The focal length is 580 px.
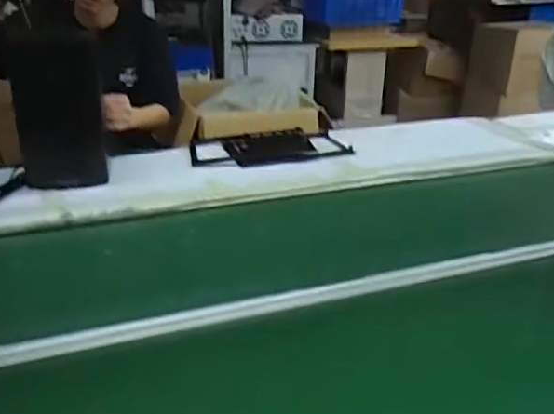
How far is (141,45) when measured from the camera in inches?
73.40

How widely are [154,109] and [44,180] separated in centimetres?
44.6

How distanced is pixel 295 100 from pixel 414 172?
2.229ft

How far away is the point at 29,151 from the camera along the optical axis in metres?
1.34

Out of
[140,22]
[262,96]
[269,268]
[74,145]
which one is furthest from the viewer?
[262,96]

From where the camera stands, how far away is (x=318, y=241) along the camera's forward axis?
4.284 feet

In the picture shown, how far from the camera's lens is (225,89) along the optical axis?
2.21 metres

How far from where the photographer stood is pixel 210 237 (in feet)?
4.11

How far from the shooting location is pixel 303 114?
1964mm

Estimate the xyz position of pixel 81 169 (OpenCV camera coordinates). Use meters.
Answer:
(-0.459, -0.087, 1.361)

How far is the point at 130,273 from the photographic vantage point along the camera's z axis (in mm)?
1118

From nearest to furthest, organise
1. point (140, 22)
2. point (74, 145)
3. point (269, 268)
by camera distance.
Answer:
1. point (269, 268)
2. point (74, 145)
3. point (140, 22)

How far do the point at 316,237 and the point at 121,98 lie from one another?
0.65 metres

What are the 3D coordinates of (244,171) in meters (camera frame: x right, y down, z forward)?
(-0.086, -0.094, 1.536)

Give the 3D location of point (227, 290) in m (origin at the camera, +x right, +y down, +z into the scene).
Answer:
(-0.099, 0.168, 1.159)

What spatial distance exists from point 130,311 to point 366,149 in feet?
3.05

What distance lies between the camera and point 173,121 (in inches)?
76.82

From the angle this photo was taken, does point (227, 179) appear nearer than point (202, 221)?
No

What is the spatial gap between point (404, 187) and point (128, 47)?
105.1cm

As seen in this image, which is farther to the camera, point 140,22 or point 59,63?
point 140,22

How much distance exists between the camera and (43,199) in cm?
133.8

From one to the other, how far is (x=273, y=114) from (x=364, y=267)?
3.030 ft

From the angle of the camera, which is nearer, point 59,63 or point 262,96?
point 59,63
